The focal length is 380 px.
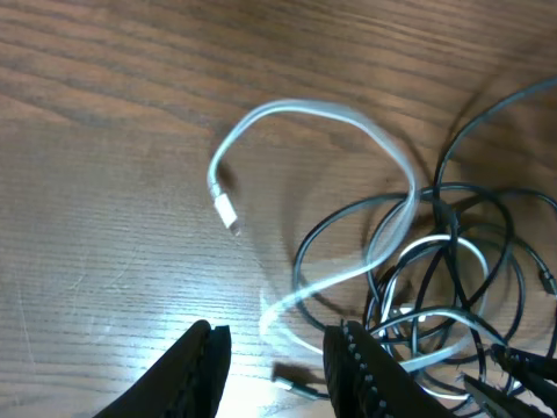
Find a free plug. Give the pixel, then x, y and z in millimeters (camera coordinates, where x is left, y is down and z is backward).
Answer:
(225, 211), at (36, 2, -257)

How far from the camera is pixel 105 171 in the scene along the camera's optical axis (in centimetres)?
23.8

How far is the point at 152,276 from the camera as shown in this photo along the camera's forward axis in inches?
9.98

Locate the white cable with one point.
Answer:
(308, 108)

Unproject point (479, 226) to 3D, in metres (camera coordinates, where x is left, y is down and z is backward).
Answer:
(-0.161, 0.014, -0.300)

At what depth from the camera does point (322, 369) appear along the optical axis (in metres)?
0.290

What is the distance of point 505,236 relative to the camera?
0.307 m

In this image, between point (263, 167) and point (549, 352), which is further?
point (549, 352)

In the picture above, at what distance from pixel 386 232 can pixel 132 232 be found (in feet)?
0.594

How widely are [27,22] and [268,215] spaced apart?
0.186m

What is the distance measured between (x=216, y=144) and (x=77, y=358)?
0.171 metres

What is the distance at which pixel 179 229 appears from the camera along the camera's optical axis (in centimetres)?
25.3

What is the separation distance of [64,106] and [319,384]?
0.869 ft

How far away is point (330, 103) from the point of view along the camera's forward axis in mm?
261

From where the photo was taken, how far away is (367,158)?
0.894 feet

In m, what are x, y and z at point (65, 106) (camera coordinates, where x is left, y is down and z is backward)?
(0.130, -0.063, -0.228)

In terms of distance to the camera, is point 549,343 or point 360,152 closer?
point 360,152

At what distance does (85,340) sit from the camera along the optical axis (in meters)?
0.251

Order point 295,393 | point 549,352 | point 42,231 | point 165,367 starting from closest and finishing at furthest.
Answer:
point 165,367 → point 42,231 → point 295,393 → point 549,352
